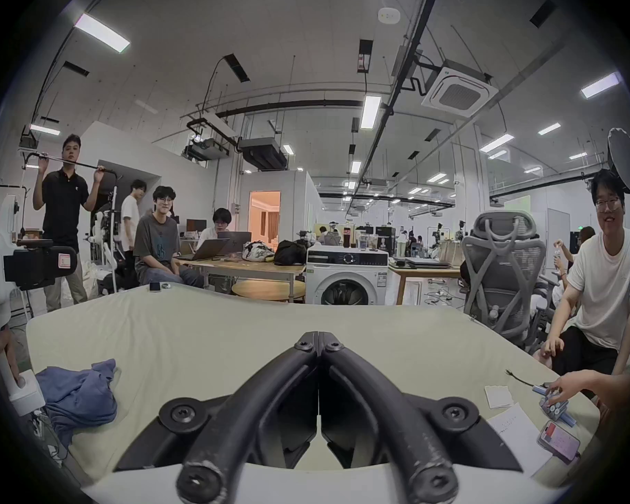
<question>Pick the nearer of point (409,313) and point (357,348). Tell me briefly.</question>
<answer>Point (357,348), I think.</answer>
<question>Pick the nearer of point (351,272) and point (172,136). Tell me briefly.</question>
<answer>Point (351,272), I think.</answer>
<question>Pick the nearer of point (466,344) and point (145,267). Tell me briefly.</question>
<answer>Point (466,344), I think.</answer>
